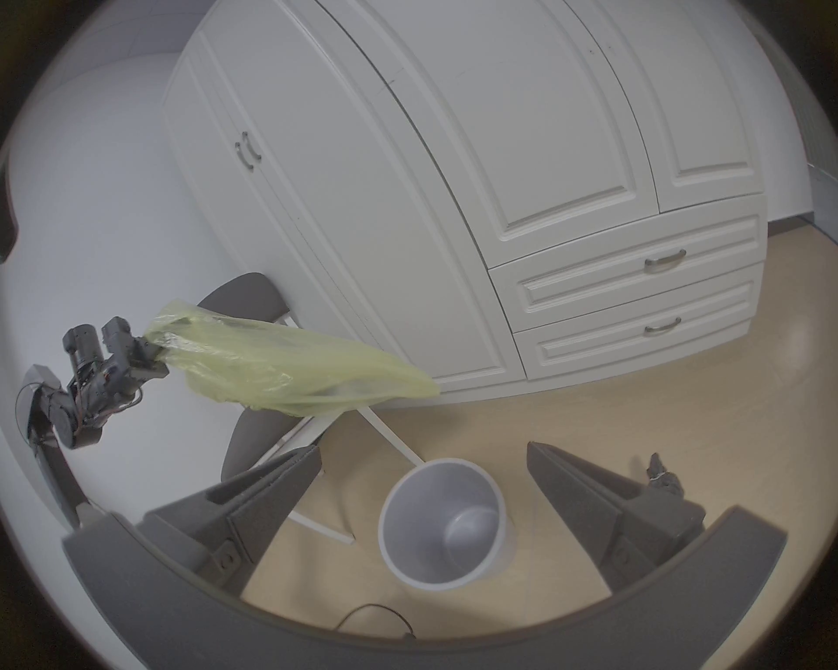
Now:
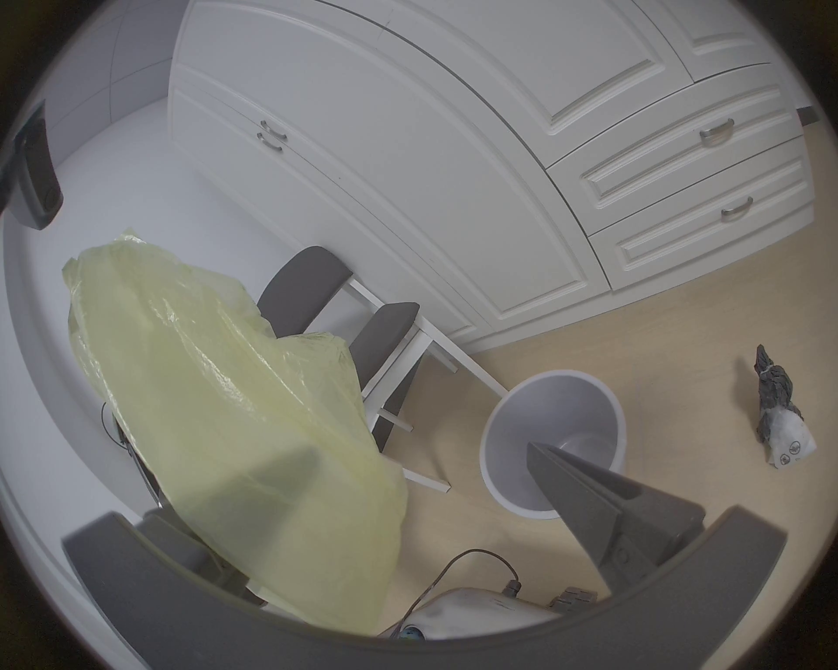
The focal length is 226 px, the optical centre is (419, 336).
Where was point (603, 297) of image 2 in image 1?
[518, 383]
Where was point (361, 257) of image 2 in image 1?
[300, 296]
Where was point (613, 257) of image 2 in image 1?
[533, 353]
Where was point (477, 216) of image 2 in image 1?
[417, 294]
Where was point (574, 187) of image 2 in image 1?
[510, 290]
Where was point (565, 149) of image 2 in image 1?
[511, 256]
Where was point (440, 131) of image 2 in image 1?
[402, 209]
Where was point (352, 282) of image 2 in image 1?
[287, 318]
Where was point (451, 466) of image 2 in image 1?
[356, 518]
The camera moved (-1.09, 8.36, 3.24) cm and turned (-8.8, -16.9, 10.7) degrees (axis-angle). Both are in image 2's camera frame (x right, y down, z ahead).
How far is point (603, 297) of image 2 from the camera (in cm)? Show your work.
Match in image 1: (518, 383)
Lens distortion: too large to triangulate
Depth by eye ~ 52.3 cm
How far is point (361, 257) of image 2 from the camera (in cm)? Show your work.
Match in image 1: (300, 296)
Lens distortion: too large to triangulate
Depth by eye ~ 73.3 cm
